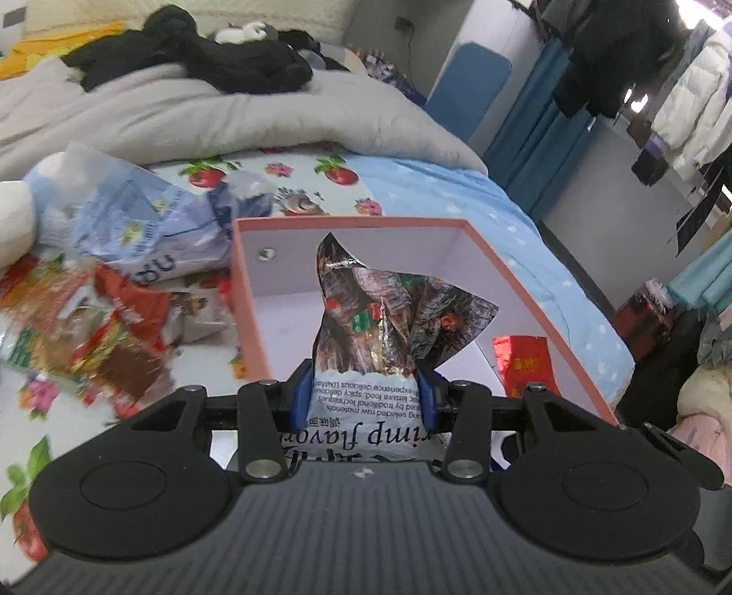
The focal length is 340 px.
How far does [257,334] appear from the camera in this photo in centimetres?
23.3

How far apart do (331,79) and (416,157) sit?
0.408m

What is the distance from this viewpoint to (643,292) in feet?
4.348

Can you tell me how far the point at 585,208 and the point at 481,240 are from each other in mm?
2002

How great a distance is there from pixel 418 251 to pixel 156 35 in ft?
2.955

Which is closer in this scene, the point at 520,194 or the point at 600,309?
the point at 600,309

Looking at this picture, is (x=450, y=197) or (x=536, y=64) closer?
(x=450, y=197)

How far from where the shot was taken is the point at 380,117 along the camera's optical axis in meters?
0.747

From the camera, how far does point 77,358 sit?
0.774 ft

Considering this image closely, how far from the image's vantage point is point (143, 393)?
0.900 ft

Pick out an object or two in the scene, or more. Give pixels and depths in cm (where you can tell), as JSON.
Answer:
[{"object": "plush toy", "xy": [14, 215]}, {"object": "grey duvet", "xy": [229, 115], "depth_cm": 55.7}, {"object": "blue-white plastic bag", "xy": [151, 220], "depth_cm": 37.4}, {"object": "open pink box", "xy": [348, 222], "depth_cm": 37.6}, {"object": "dark foil shrimp-flavour snack bag", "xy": [389, 321], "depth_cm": 14.3}, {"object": "red tea packet", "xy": [522, 362], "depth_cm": 21.2}]

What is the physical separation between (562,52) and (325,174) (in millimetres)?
2074

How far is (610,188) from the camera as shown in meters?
1.684

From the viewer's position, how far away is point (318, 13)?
1.395 meters

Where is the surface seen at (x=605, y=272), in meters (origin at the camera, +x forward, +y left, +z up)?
(1.844, -1.570, 0.101)

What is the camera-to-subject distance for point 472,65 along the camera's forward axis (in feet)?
4.658

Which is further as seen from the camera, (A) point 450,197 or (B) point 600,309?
(B) point 600,309

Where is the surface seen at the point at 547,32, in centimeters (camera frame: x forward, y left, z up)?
(149.9, -116.7, 164.1)
